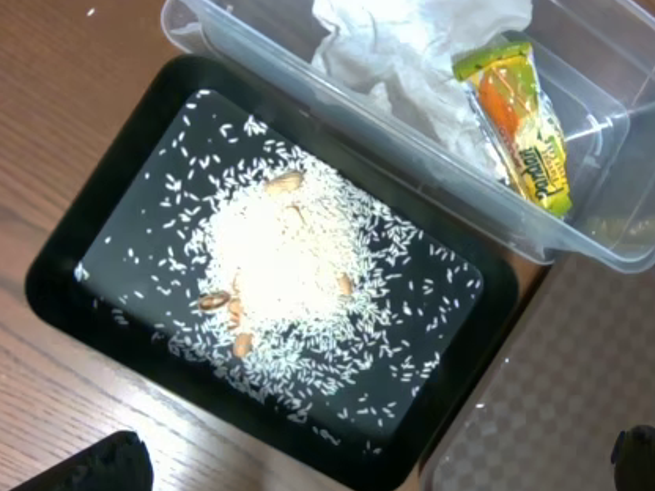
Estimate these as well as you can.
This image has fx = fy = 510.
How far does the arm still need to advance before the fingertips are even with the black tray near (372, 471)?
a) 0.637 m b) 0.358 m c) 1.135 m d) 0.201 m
d
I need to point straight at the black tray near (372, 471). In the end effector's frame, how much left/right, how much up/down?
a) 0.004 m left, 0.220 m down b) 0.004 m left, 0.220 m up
a
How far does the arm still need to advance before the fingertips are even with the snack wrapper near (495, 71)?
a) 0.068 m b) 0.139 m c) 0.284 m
c
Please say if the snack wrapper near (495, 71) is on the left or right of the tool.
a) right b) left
a
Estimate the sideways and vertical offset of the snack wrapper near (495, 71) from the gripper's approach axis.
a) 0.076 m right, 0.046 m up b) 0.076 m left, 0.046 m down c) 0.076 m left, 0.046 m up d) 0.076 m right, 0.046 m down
a
